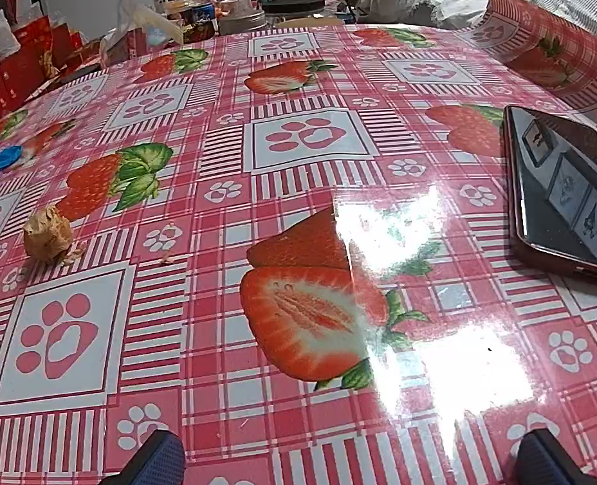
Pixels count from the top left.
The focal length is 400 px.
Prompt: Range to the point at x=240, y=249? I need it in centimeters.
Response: I'd say 17.4 centimeters.

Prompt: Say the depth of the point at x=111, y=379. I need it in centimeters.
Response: That's 13.2 centimeters.

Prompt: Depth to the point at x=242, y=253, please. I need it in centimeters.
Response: About 17.2 centimeters from the camera.

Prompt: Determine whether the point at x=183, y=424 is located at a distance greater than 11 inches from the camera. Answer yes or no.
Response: no

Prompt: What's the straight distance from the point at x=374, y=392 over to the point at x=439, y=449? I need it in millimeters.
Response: ~28 millimeters

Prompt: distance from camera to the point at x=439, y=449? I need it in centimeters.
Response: 10.1 centimeters or so.

